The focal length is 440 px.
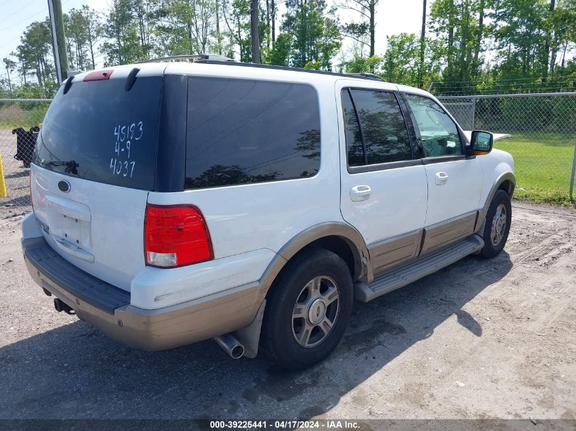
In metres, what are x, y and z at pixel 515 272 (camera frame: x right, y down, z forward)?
(2.62, 0.65, 5.03)

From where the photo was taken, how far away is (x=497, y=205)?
17.0ft

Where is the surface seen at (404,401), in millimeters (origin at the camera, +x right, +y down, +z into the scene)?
(750, 1197, 2809)

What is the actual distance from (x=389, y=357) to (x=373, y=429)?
811mm

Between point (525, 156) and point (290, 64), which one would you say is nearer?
point (525, 156)

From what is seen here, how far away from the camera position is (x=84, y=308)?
8.56 ft

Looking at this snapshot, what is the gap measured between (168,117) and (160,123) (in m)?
0.05

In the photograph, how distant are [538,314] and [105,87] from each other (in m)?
4.04

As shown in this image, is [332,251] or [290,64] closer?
[332,251]

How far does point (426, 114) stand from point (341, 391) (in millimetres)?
2695

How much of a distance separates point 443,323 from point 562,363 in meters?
0.91

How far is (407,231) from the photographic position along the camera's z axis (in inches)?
149

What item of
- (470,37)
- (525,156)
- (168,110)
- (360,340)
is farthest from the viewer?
(470,37)

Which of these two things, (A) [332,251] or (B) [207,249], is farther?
(A) [332,251]

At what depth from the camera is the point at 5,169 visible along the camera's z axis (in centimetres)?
1273

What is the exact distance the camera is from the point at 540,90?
2798cm

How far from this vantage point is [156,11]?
172 feet

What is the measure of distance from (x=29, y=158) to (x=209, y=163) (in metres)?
11.2

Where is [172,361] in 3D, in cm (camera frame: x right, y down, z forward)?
(-87, 110, 326)

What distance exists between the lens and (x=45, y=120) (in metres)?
3.29

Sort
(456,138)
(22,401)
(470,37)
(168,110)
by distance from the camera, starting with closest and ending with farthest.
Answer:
(168,110)
(22,401)
(456,138)
(470,37)

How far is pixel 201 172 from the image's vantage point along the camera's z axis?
2.39m

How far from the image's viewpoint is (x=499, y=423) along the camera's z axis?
2.61 metres
